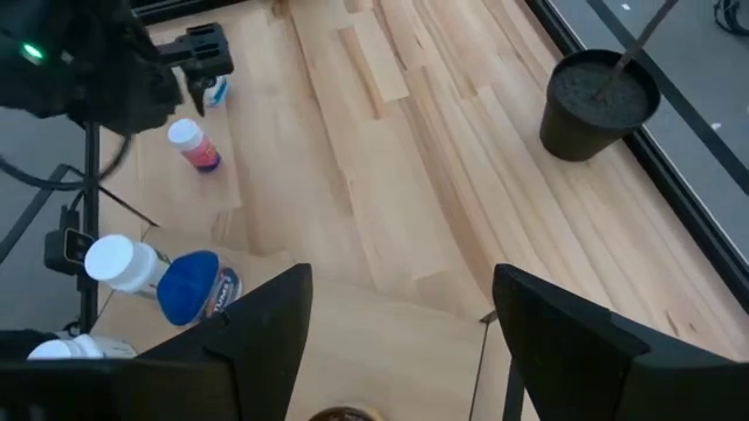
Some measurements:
Assuming the camera doesn't move, which way should the white cap at (185, 133) be pushed sideways so it sits in the horizontal centre of the image?
[A] left [B] right
Answer: [B]
Would the bottle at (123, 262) need to be moved right to sit directly in line with the unmoving gripper?
[A] No [B] Yes
Answer: [B]
Given the white cap at (185, 133), is the bottle down or up from it in the picture?
[A] up [B] down
Answer: [B]
